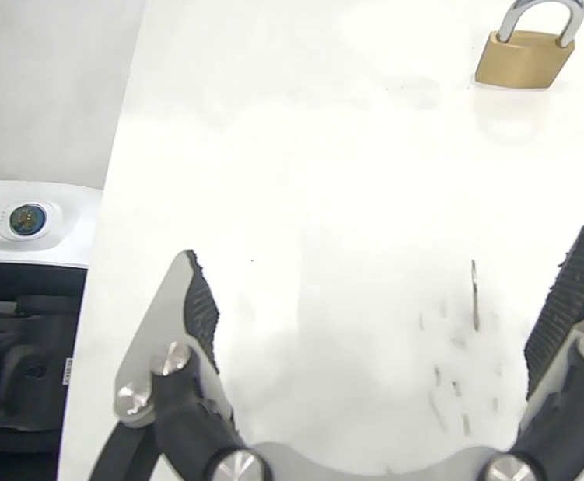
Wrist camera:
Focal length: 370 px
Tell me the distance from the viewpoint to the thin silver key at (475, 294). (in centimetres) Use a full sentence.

Relative to the camera, the thin silver key at (475, 294) sits at a depth of 16.9 cm.

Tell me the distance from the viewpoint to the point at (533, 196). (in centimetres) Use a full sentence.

Relative to the camera, the point at (533, 196) sits at a depth of 17.5 cm.

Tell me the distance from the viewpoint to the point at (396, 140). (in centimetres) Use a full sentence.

Relative to the camera, the point at (396, 140) sits at a depth of 20.2 cm.

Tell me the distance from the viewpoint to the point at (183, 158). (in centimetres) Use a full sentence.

Relative to the camera, the point at (183, 158) sits at a depth of 23.1 cm.

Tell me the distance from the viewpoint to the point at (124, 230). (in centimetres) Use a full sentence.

Relative to the camera, the point at (124, 230) sits at a depth of 22.8 cm.

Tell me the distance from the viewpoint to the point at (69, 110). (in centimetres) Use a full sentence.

Relative to the camera, the point at (69, 110) sits at a depth of 117.7 cm.

